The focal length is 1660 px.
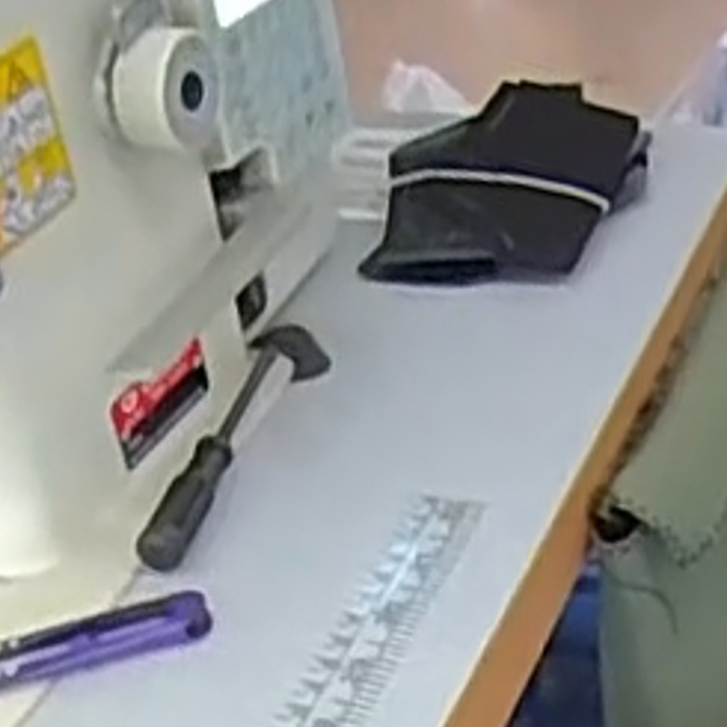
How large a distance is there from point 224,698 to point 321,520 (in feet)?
0.340

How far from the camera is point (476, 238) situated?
0.670 meters

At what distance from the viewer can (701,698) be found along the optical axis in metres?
0.616

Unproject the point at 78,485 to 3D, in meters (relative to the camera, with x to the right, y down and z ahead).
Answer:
(-0.094, 0.041, 0.564)

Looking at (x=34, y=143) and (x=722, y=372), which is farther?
(x=722, y=372)

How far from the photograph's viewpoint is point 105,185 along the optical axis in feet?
1.805

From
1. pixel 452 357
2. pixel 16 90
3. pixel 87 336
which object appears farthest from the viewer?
pixel 452 357

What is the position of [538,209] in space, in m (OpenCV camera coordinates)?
(0.071, -0.062, 0.672)

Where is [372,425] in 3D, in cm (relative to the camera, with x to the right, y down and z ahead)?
(0.4, 2.3, 62.5)

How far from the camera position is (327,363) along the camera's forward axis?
633mm

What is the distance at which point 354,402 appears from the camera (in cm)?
62.8

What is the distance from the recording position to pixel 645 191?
0.697 metres

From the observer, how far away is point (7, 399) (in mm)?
541

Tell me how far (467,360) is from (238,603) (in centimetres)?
16.5

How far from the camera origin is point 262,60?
60.1 cm

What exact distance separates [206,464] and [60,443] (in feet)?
0.159

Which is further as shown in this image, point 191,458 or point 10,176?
point 191,458

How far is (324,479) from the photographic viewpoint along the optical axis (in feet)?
1.980

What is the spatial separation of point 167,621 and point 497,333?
203mm

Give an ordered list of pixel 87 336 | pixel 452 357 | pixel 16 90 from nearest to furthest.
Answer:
pixel 16 90
pixel 87 336
pixel 452 357

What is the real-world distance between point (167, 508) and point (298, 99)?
0.546ft

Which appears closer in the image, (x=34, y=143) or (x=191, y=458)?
(x=34, y=143)

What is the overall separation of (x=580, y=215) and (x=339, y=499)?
0.537 feet
